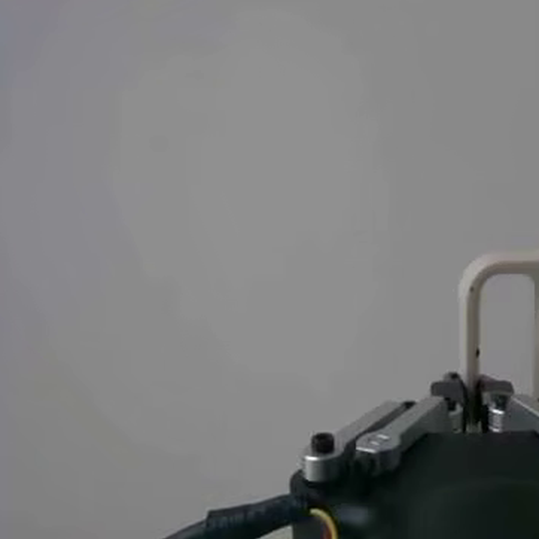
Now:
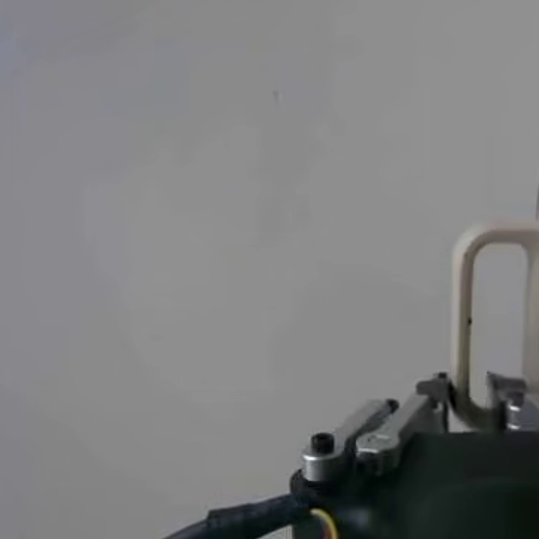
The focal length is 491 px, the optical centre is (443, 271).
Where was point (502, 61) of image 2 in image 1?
out of view
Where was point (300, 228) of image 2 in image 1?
out of view
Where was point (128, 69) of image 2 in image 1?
out of view
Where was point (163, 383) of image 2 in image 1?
[249, 131]
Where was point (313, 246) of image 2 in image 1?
out of view
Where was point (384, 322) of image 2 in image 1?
[476, 70]
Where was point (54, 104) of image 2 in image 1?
out of view
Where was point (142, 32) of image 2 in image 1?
out of view
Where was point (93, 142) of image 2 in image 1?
out of view
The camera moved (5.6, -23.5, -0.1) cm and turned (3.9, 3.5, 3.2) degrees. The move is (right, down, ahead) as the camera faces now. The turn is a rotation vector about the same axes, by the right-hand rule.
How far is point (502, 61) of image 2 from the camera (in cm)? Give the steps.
Match in image 1: out of view, so can't triangulate
Estimated depth ≈ 48.6 cm
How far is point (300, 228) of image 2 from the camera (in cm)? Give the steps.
Match in image 1: out of view, so can't triangulate
Estimated depth ≈ 51.6 cm
